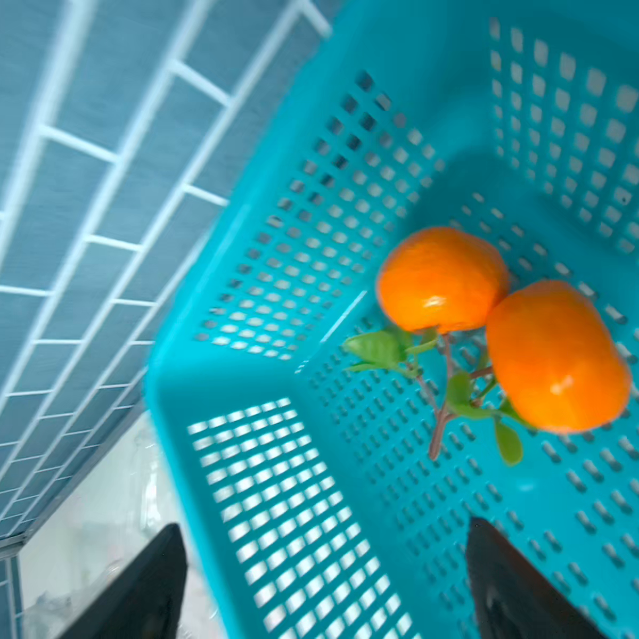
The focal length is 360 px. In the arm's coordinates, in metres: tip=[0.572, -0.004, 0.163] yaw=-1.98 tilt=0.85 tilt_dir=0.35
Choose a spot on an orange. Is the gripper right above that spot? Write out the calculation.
Orange: pixel (562, 371)
Spot straight below the gripper: (472, 451)
Offset right in the image ≈ 0.050 m
Offset up in the image ≈ 0.041 m
Image right, in the arm's axes = (cos(yaw), sin(yaw)) = (cos(-1.98), sin(-1.98)) = (-0.398, -0.917)
Image up, in the arm's axes = (-sin(yaw), cos(yaw)) = (0.917, -0.398)
Move = offset right · image right + offset up · image up = 0.050 · (-0.398, -0.917) + 0.041 · (0.917, -0.398) = (0.018, -0.062) m
Target = tip + move = (0.572, -0.004) + (0.018, -0.062) = (0.590, -0.066) m
Distance to move = √(0.018² + (-0.062)²) = 0.065 m
Lined up (within 0.02 m)? 0.065 ≥ 0.02, so no
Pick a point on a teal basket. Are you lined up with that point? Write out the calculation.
Teal basket: pixel (607, 134)
Spot straight below the gripper: (472, 451)
Offset right in the image ≈ 0.068 m
Offset up in the image ≈ 0.124 m
Image right, in the arm's axes = (cos(yaw), sin(yaw)) = (cos(-1.98), sin(-1.98)) = (-0.398, -0.917)
Image up, in the arm's axes = (-sin(yaw), cos(yaw)) = (0.917, -0.398)
Move = offset right · image right + offset up · image up = 0.068 · (-0.398, -0.917) + 0.124 · (0.917, -0.398) = (0.087, -0.112) m
Target = tip + move = (0.572, -0.004) + (0.087, -0.112) = (0.659, -0.116) m
Distance to move = √(0.087² + (-0.112)²) = 0.142 m
Lined up (within 0.02 m)? 0.142 ≥ 0.02, so no
